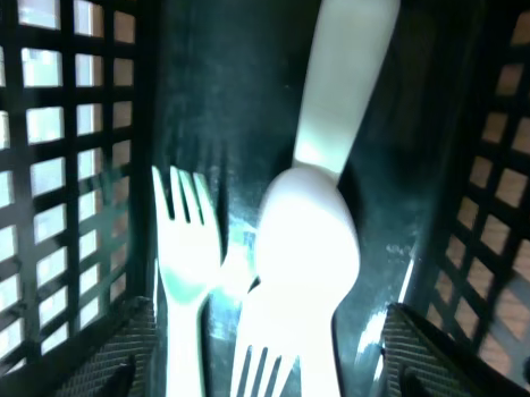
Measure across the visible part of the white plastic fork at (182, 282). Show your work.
Physical size ≈ 2.1 cm
Endpoints: (162, 284), (216, 281)
Size in pixels = √((216 − 162)² + (284 − 281)²) = 54 px
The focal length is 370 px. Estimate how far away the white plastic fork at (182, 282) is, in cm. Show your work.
Depth = focal length × physical size / size in pixels = 370 × 2.1 / 54 = 14.4 cm
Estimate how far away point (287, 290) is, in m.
0.11
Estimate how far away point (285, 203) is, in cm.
10.6
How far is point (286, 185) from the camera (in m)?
0.11
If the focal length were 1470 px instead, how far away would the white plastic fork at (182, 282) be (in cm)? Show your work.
Depth = focal length × physical size / size in pixels = 1470 × 2.1 / 54 = 57.2 cm
